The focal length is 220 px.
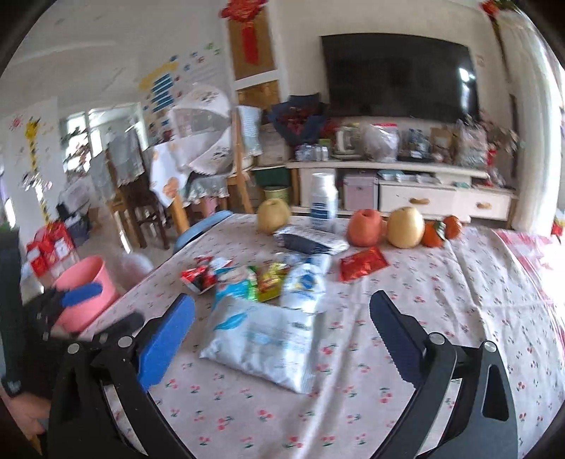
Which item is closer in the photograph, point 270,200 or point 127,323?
point 127,323

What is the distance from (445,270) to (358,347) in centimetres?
21.5

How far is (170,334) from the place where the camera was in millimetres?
79

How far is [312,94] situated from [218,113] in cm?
73.6

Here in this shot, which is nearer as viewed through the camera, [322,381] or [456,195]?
[322,381]

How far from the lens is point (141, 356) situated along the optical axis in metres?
0.058

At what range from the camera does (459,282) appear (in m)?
0.258

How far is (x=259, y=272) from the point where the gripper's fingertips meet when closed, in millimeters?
197

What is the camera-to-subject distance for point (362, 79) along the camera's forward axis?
46.88 inches

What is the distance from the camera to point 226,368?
208 millimetres

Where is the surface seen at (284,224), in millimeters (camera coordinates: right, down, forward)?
(0, -22, 481)

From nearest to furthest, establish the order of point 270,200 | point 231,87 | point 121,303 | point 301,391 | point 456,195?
1. point 301,391
2. point 121,303
3. point 270,200
4. point 456,195
5. point 231,87

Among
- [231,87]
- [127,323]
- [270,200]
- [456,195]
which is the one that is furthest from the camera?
[231,87]

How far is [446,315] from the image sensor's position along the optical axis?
0.710ft

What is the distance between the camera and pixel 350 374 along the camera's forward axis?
185mm

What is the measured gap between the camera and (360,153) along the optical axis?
1.315 metres

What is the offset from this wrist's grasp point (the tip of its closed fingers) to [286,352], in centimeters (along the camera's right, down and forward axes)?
(0.2, 8.4, 7.1)

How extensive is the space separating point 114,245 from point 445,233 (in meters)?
2.592

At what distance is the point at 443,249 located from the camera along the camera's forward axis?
34.4 centimetres

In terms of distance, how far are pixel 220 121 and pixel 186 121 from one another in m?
0.233

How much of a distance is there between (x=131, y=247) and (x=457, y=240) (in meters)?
2.208

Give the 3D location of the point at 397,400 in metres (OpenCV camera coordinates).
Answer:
(0.110, 0.162, 0.142)

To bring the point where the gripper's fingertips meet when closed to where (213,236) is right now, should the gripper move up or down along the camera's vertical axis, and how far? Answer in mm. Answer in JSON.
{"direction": "up", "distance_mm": 30}

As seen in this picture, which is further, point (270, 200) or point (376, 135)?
point (376, 135)

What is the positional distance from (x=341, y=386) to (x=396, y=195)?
132.5cm

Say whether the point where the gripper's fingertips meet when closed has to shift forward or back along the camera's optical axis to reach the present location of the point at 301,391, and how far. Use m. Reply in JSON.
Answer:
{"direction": "forward", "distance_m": 0.046}

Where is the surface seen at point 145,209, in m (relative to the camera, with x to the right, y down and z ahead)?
(-1.118, -0.195, 1.487)
